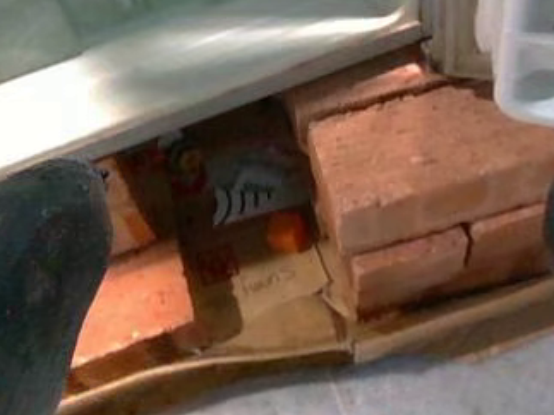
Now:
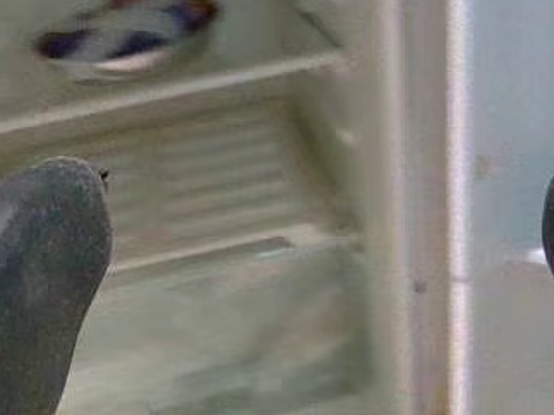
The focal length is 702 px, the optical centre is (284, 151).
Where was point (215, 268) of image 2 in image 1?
out of view
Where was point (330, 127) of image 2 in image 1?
out of view
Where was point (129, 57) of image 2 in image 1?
out of view
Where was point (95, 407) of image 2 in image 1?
out of view
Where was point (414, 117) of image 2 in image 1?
out of view
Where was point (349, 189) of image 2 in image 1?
out of view
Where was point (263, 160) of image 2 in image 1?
out of view
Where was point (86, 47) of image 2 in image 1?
out of view
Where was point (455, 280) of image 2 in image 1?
out of view
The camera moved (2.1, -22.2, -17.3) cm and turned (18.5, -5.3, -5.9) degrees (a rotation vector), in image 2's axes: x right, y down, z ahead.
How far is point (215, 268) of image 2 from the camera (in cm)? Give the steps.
Same point in image 1: out of view, so can't triangulate
Depth by eye ≈ 63.5 cm
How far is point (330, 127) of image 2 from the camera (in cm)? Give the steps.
Same point in image 1: out of view, so can't triangulate
Depth by eye ≈ 67.2 cm
